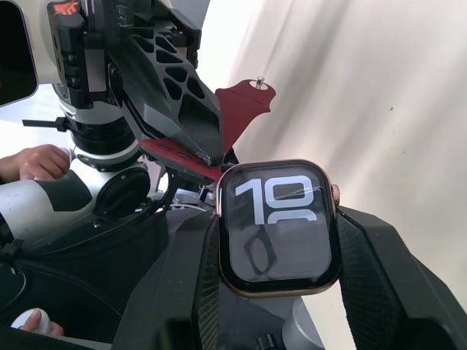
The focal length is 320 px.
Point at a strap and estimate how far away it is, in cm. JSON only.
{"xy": [225, 124], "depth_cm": 11.3}
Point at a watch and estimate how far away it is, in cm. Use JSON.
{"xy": [278, 227], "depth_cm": 9.3}
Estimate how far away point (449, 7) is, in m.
0.147
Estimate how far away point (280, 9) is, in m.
0.317
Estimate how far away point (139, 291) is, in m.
0.065
